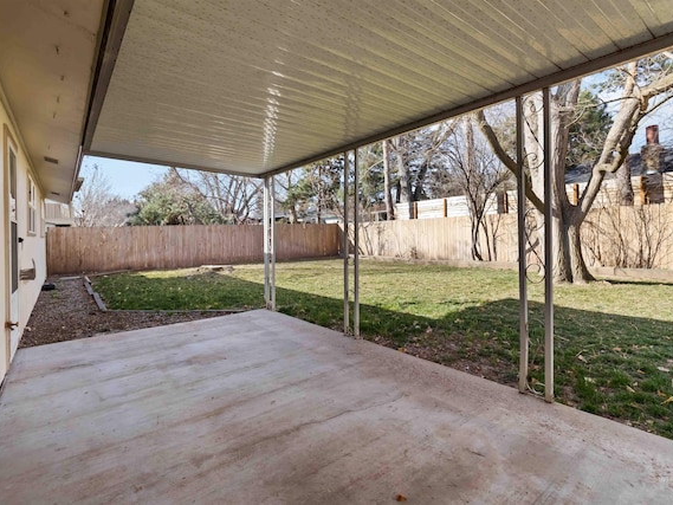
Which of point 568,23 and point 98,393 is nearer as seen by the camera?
point 568,23

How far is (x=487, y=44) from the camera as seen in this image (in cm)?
213

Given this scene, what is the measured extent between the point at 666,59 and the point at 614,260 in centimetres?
401

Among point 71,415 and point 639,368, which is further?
point 639,368

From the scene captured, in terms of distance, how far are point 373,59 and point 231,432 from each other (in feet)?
8.05

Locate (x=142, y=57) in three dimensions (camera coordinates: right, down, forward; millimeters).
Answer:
(-1183, -1191, 2234)

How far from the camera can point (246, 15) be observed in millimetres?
1844

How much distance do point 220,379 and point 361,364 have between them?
1.23 metres

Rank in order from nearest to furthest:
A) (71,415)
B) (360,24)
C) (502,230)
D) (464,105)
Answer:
1. (360,24)
2. (71,415)
3. (464,105)
4. (502,230)

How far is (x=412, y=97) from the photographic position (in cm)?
288

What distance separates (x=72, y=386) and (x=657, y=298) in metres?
7.79

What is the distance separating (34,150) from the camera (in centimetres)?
516

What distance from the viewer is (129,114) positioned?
10.4 ft

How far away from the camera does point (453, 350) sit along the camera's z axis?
3853 mm

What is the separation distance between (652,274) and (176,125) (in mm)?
8936

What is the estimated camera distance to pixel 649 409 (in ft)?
8.24

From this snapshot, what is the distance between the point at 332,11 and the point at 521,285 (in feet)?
7.34

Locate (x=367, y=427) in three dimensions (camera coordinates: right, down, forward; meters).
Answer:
(0.19, 1.07, 2.25)

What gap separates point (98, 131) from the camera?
3621 millimetres

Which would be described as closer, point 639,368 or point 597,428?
point 597,428

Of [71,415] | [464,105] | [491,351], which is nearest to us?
[71,415]

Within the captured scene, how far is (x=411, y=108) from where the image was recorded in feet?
10.2

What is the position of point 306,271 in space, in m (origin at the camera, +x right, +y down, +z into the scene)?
(-0.90, 0.57, 11.13)
